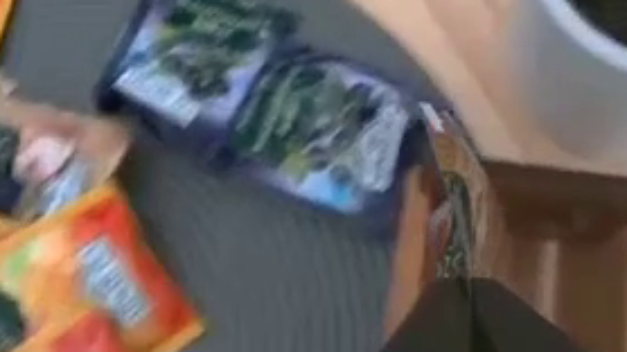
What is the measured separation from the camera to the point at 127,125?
298 millimetres

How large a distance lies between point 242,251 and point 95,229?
52 millimetres

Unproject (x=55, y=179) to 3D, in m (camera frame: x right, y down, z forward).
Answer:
(-0.092, 0.001, 0.275)

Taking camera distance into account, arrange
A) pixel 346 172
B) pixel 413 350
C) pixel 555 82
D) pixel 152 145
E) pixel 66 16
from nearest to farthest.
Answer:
pixel 413 350
pixel 555 82
pixel 346 172
pixel 152 145
pixel 66 16

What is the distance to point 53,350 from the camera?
257 mm

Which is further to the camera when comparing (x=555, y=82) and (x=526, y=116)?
(x=526, y=116)

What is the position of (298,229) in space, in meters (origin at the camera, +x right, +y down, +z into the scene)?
(-0.005, 0.020, 0.276)

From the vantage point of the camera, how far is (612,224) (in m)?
0.206

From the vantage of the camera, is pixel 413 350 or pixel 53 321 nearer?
pixel 413 350

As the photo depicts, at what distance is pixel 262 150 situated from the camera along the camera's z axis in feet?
0.919

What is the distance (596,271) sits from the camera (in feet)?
0.703

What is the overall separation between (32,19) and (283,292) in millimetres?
161

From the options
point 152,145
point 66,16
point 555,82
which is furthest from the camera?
point 66,16

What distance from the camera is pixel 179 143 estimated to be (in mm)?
283

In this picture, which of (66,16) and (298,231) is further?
(66,16)

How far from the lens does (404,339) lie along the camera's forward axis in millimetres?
81

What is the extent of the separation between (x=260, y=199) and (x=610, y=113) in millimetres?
131

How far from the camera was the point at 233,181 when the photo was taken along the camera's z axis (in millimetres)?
286

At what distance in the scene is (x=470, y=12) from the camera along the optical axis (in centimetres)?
29.7

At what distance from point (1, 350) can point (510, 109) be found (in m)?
0.203

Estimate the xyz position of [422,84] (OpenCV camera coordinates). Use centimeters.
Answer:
(4.4, -3.6, 28.7)

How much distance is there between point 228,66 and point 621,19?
0.151 metres

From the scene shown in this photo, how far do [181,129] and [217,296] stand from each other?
0.211 ft
